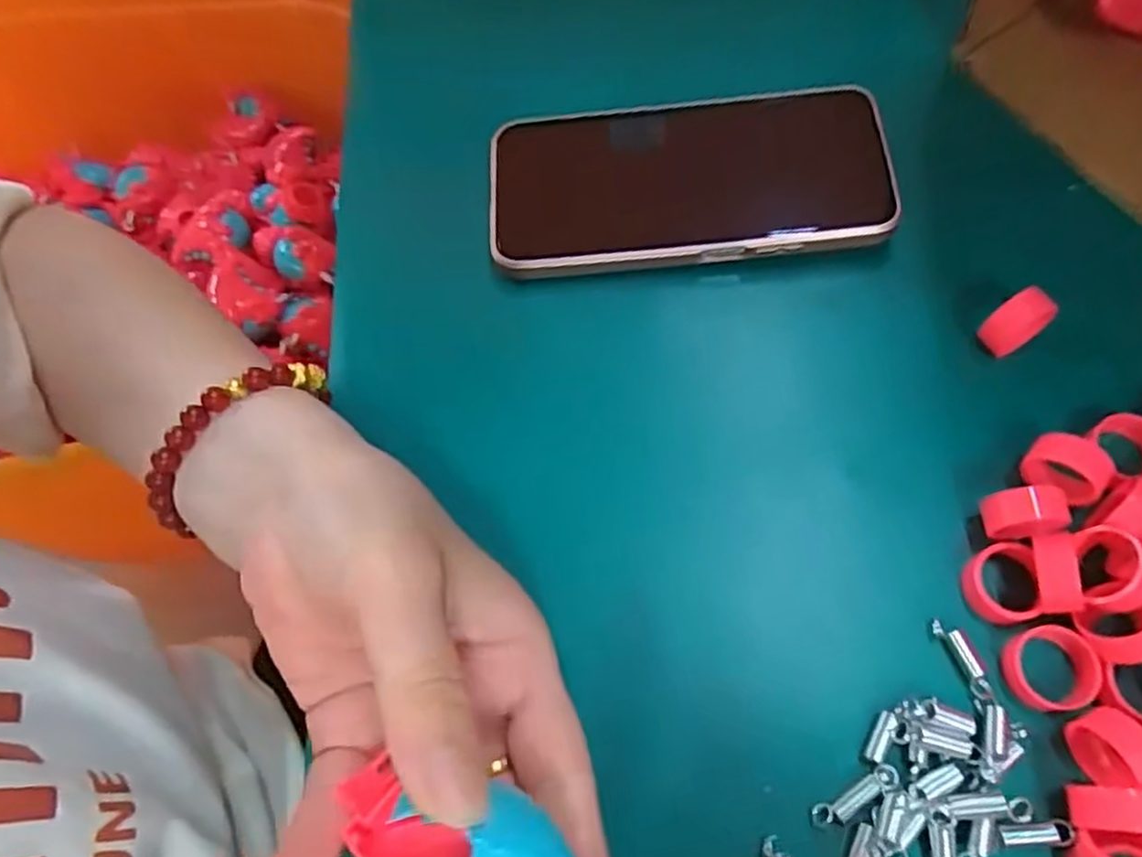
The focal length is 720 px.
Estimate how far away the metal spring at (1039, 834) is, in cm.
21.4
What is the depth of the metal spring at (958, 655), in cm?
23.3
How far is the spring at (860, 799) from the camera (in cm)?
21.9
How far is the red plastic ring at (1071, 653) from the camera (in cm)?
23.0
